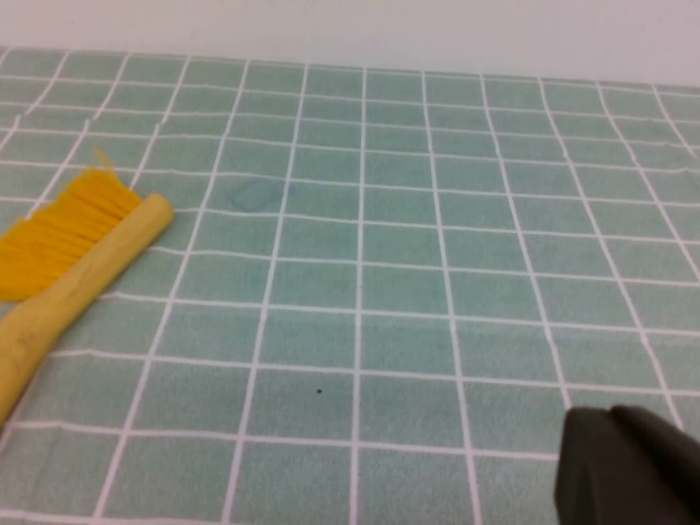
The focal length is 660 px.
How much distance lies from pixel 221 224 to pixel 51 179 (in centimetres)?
10.8

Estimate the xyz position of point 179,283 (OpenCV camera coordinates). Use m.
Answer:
(-0.084, 0.003, 0.333)

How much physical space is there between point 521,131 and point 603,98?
0.090 m

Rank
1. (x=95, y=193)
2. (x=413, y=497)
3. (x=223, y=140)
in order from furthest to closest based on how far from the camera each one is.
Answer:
(x=223, y=140), (x=95, y=193), (x=413, y=497)

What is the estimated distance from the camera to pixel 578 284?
0.351 m

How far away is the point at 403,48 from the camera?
0.512 metres

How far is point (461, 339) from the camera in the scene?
317 millimetres

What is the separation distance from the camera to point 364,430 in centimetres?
27.7

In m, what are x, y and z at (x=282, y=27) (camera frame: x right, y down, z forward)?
(-0.049, -0.187, 0.502)

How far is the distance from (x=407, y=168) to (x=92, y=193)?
187 millimetres

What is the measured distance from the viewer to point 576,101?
0.500 meters

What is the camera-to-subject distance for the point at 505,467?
26.8 cm

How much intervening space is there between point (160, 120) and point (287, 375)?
9.13 inches

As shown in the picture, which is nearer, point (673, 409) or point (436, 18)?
point (673, 409)

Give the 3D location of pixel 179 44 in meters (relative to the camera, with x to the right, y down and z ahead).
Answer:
(-0.129, -0.179, 0.513)

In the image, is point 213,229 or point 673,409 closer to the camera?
point 673,409

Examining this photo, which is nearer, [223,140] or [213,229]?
[213,229]

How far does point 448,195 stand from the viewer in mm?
403

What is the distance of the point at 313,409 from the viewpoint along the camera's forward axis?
283mm

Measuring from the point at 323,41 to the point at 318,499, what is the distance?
368mm

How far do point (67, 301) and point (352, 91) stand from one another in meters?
0.272

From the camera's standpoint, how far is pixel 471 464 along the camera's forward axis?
0.880 feet

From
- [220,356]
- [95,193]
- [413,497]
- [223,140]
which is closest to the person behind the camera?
[413,497]
